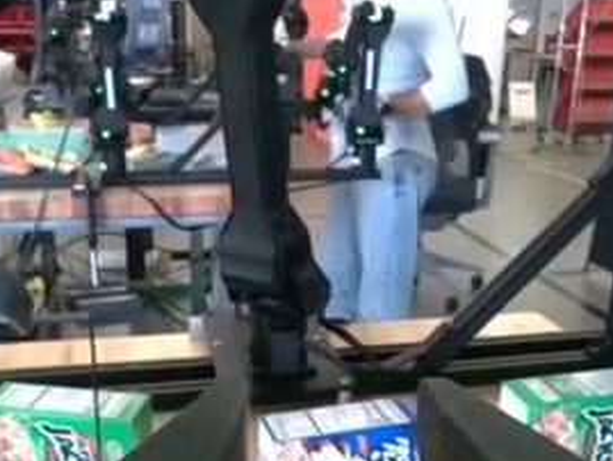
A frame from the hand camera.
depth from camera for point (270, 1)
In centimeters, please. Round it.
About 58cm
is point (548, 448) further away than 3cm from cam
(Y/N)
Y
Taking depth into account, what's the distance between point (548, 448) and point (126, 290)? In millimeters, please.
About 2749mm
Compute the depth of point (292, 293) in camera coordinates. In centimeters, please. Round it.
About 66cm
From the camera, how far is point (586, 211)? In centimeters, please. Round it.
About 71cm
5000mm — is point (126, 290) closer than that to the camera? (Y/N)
Y
